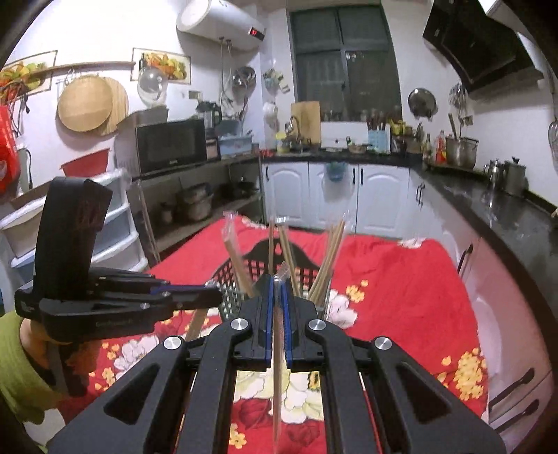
> What distance separates pixel [141, 159] from the camera? Answer in a sentence.
The camera is 2.8ft from pixel [141, 159].
> Depth-wise, pixel [323, 163] or pixel [444, 312]: which comes first? Answer in a sentence.
That's pixel [444, 312].
> How far does pixel [278, 126] lie from the point of view of this shot? Tell me briefly.
About 7.1ft.
> Which of pixel [241, 67] and pixel [322, 270] is at the front, depth-wise? Answer in a sentence.
That would be pixel [322, 270].
> camera to pixel [401, 220] distance pls
Tell me briefly.
Looks like 5.0ft.
> Please compute the straight-line distance between pixel [241, 67] and pixel [444, 312]. Tell me briefly.
Looks like 7.9ft.
> How far is pixel [141, 159] to pixel [401, 220]? Tell me briefly.
Close to 6.0ft.
